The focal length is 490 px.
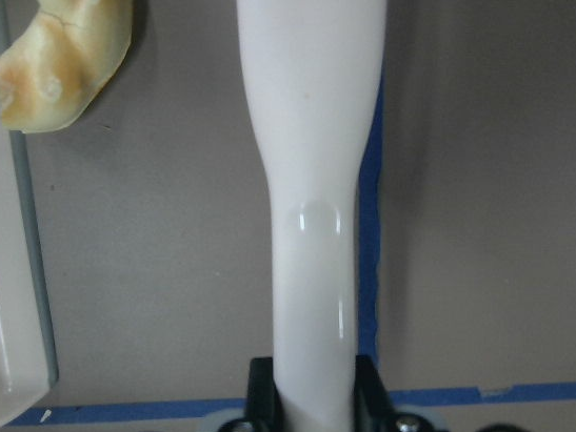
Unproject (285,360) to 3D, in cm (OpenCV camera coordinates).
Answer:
(-0.1, 3.9, 13.1)

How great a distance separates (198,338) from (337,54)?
15.4 centimetres

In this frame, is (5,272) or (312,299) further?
(5,272)

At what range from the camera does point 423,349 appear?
23.2 centimetres

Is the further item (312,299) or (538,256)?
(538,256)

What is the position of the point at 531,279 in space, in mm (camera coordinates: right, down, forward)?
(111, 29, 226)

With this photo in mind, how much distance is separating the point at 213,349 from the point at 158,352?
26 millimetres

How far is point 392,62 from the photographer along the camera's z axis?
7.90 inches

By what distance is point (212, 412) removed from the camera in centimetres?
23.4

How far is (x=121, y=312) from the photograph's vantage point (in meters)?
0.222

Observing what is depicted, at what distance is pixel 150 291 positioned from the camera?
0.220 m

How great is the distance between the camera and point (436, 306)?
8.94 inches

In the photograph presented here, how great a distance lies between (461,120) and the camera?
0.680 ft

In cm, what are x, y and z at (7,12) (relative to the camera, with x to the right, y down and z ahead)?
(-11.2, -8.2, 19.0)

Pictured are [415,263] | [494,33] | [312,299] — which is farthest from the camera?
[415,263]

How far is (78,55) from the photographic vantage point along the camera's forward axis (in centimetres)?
18.1

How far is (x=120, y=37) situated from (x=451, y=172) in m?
0.146

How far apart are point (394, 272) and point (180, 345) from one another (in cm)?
10.4

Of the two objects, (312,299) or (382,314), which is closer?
(312,299)

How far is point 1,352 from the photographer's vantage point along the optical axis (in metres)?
0.217

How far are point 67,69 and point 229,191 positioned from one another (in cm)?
7.8

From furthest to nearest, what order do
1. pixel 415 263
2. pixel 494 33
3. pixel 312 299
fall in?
pixel 415 263 → pixel 494 33 → pixel 312 299

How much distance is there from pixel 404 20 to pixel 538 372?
17.5 cm
